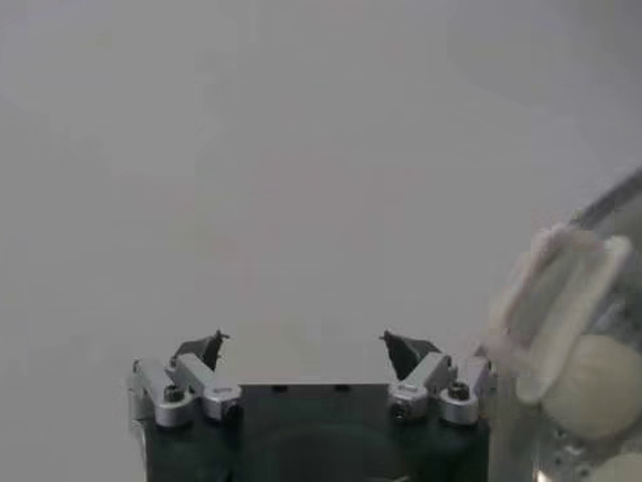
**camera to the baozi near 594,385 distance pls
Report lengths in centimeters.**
29.4 centimeters.

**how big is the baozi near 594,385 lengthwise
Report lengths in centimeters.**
7.5 centimeters.

